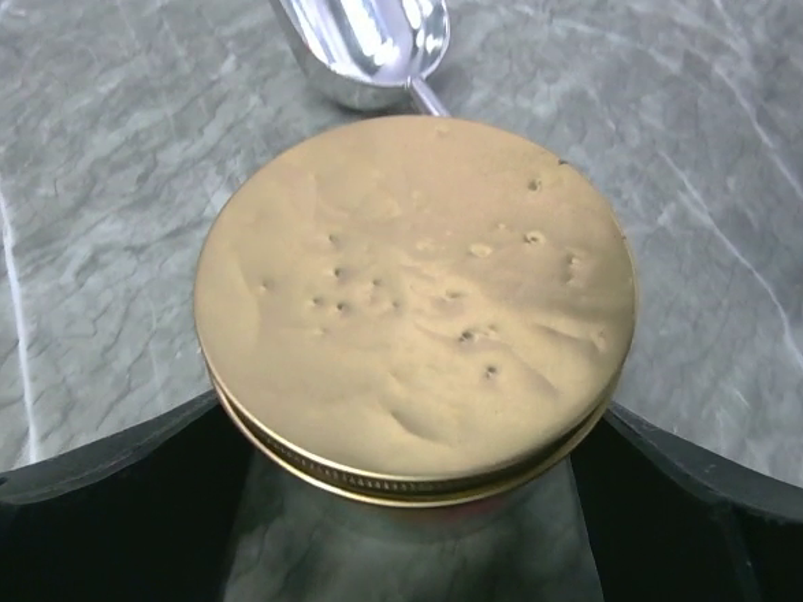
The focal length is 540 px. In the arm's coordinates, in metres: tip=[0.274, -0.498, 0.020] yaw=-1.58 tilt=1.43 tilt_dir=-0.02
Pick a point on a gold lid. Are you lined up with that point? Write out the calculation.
Gold lid: pixel (415, 286)
Where the gripper would land if it went straight down: (411, 395)
Gap right in the picture ≈ -0.001 m
Gap up in the picture ≈ -0.004 m
Picture right, in the arm's axes = (cos(yaw), sin(yaw)) = (cos(-1.58), sin(-1.58)) = (-0.009, -1.000)
Picture up, in the arm's axes = (-sin(yaw), cos(yaw)) = (1.000, -0.009)
Move = gap right · picture right + gap up · picture up = -0.001 · (-0.009, -1.000) + (-0.004) · (1.000, -0.009) = (-0.004, 0.001) m
Target = tip + move = (0.274, -0.498) + (-0.004, 0.001) = (0.270, -0.497) m
Distance to move = √((-0.004)² + 0.001²) = 0.004 m
Lined up (within 0.02 m)? 0.004 < 0.02, so yes
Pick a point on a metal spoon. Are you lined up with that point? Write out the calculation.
Metal spoon: pixel (370, 54)
Where the gripper would land if it went straight down: (411, 395)
Gap right in the picture ≈ -0.022 m
Gap up in the picture ≈ 0.141 m
Picture right, in the arm's axes = (cos(yaw), sin(yaw)) = (cos(-1.58), sin(-1.58)) = (-0.009, -1.000)
Picture up, in the arm's axes = (-sin(yaw), cos(yaw)) = (1.000, -0.009)
Move = gap right · picture right + gap up · picture up = -0.022 · (-0.009, -1.000) + 0.141 · (1.000, -0.009) = (0.141, 0.021) m
Target = tip + move = (0.274, -0.498) + (0.141, 0.021) = (0.415, -0.477) m
Distance to move = √(0.141² + 0.021²) = 0.143 m
Lined up (within 0.02 m)? 0.143 ≥ 0.02, so no
